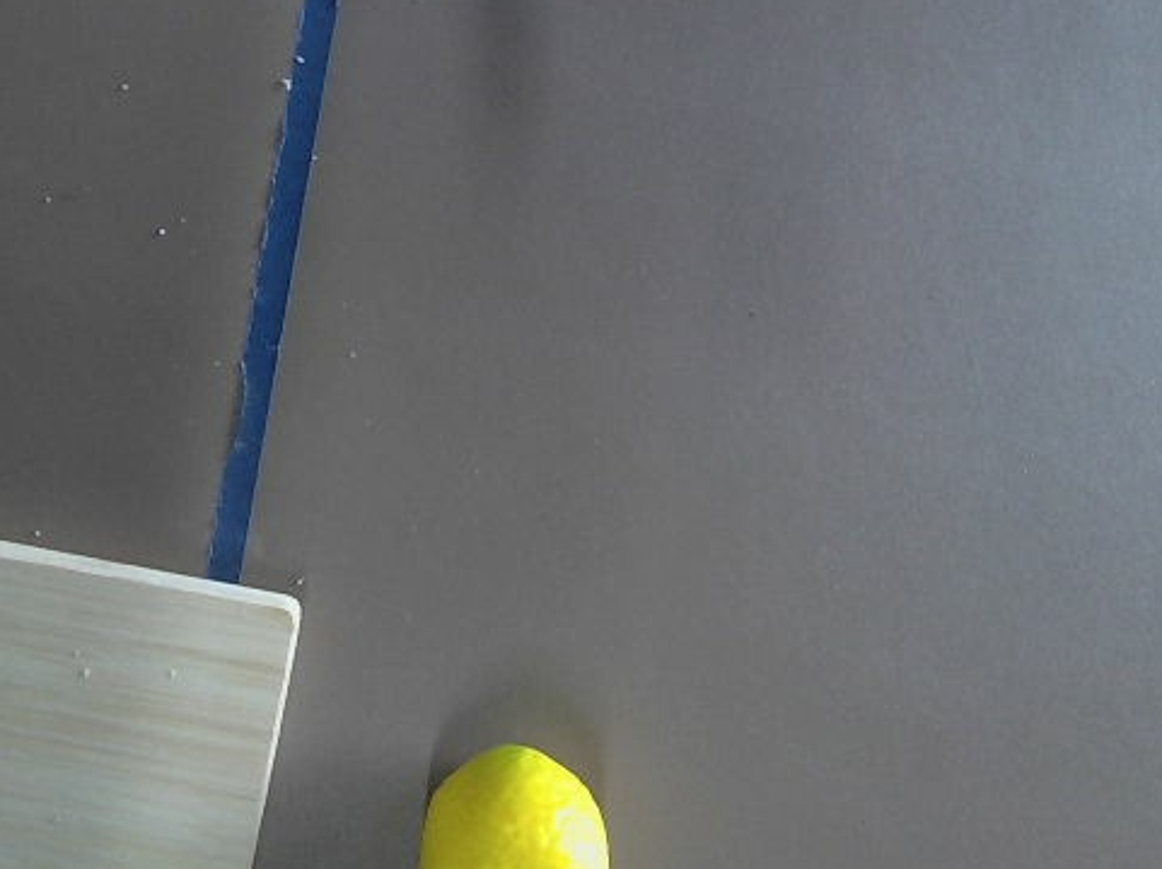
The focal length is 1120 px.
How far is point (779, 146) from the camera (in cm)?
33.3
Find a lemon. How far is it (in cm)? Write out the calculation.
Position in the image: (513, 860)
Edge pixels: (421, 850), (607, 850)
Span in the image = 607 - 421 = 186 px
True span ~ 5.1 cm
Distance from the camera = focal length * true span / span in the image = 1120 * 5.1 / 186 = 30.7 cm
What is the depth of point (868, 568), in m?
0.34
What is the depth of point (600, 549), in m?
0.34
